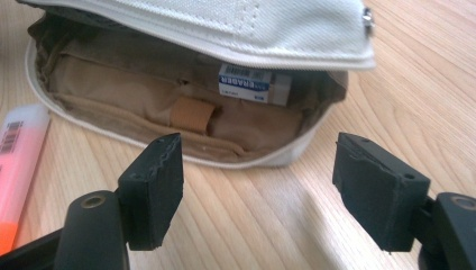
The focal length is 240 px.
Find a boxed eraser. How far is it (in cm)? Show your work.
Location: (253, 84)
Edge pixels: (219, 78), (289, 91)
Size in the image = √((289 − 219)² + (91 − 78)²) = 71 px
Real size ≈ 4.3 cm
Distance from the camera = focal length × real size ÷ size in the image = 240 × 4.3 ÷ 71 = 14.5 cm
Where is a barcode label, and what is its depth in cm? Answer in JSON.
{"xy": [14, 126], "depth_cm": 16.5}
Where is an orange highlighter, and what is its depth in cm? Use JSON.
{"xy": [27, 119], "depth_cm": 16.6}
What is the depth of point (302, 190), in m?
0.139
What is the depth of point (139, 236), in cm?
7.0
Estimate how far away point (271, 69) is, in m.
0.148
